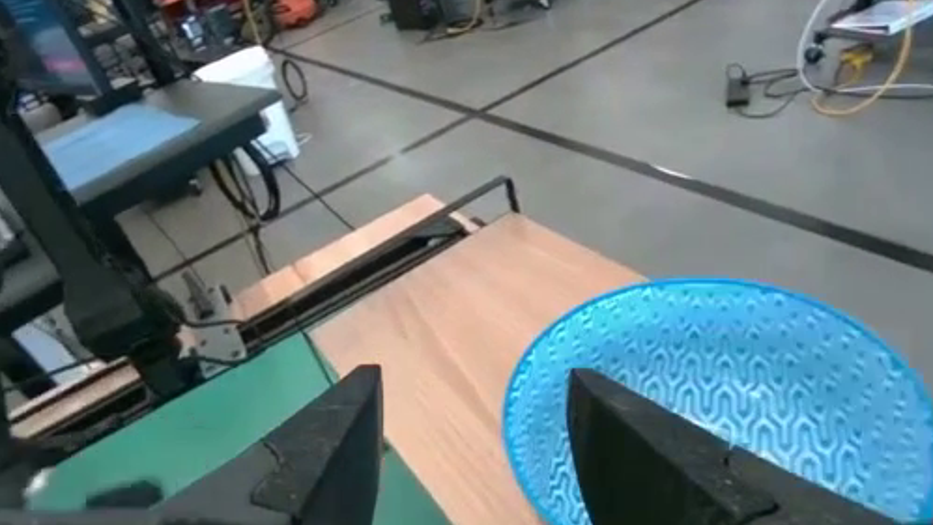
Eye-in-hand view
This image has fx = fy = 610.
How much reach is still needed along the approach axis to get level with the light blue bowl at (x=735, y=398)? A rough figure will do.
9 cm
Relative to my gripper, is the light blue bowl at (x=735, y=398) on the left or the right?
right
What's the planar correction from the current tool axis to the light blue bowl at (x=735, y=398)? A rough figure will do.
10 cm right / 5 cm down
